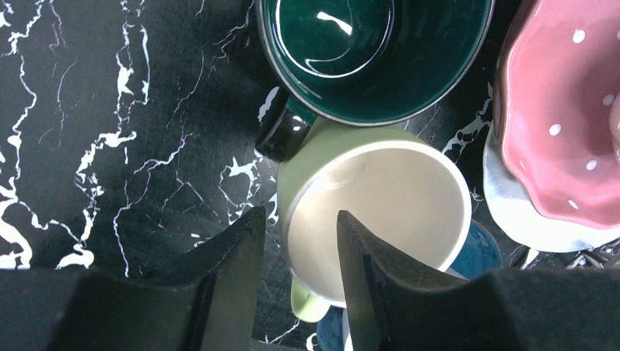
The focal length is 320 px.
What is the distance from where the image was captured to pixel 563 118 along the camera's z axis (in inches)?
7.16

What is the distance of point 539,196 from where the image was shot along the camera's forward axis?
0.19 metres

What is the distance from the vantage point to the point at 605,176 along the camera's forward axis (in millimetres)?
200

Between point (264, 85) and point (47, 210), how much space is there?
0.561 feet

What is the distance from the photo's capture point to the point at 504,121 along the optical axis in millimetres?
163

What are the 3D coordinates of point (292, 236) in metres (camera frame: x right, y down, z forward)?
(-0.005, 0.025, 0.136)

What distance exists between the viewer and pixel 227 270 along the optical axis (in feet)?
0.26

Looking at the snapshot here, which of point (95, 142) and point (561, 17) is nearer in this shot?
point (561, 17)

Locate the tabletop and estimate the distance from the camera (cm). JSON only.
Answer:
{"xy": [109, 146], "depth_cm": 20.1}

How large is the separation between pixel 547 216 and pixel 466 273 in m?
0.08

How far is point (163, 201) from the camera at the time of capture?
0.22m

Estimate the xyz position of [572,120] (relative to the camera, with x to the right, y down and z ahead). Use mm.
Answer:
(157, -34, 183)

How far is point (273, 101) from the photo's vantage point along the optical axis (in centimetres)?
20.2

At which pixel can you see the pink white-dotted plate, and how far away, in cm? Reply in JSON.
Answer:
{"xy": [563, 116], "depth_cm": 18.1}

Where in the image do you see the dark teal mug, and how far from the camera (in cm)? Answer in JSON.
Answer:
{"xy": [372, 52], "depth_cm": 19.1}

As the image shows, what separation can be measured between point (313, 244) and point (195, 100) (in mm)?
116

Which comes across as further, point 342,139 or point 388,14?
point 388,14

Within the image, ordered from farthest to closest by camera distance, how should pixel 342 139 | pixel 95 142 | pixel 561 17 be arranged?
1. pixel 95 142
2. pixel 561 17
3. pixel 342 139

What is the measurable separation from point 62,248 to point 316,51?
8.86 inches

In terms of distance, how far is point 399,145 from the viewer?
0.12 meters

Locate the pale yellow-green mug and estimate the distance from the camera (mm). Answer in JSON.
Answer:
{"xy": [379, 219], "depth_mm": 175}
